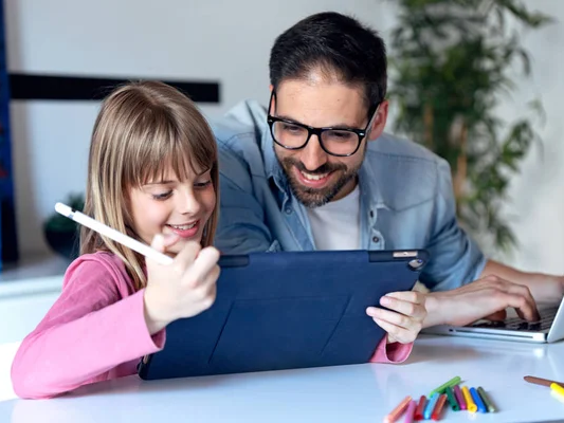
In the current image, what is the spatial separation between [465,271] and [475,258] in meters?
0.05

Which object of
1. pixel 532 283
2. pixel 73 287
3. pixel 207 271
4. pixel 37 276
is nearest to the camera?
pixel 207 271

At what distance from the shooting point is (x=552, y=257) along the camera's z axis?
129 inches

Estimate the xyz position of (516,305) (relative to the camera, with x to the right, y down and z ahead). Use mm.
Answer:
(393, 157, 1340)

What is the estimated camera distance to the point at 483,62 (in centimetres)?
343

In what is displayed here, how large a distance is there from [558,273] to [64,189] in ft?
6.54

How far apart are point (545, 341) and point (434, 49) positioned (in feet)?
8.02

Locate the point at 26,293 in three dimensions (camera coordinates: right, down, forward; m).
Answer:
(-0.68, 0.22, 2.15)

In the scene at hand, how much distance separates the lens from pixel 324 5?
3.16 metres

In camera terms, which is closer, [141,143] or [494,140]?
[141,143]

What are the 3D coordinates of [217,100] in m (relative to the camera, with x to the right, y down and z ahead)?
(-0.23, -0.40, 2.91)

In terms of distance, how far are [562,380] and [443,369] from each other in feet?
0.50

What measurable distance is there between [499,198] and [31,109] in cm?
189

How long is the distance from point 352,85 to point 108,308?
29.2 inches

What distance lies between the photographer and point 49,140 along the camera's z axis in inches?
103

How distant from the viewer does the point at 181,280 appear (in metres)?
0.87

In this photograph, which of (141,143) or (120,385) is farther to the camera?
(141,143)

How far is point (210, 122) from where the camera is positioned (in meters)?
1.63

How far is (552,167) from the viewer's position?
3.22 metres

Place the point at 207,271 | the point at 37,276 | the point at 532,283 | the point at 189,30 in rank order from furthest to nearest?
the point at 189,30
the point at 37,276
the point at 532,283
the point at 207,271

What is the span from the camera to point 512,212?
11.3ft

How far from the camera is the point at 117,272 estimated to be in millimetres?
1091

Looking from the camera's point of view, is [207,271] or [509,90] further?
[509,90]
